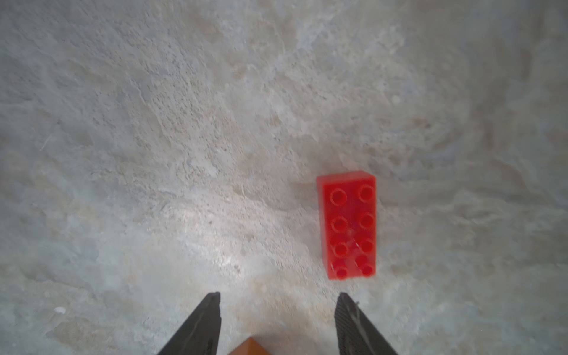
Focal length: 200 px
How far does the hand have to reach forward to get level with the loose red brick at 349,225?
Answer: 39 mm
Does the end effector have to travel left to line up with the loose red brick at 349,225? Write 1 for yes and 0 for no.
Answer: 0
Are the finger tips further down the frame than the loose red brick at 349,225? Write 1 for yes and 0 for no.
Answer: 1
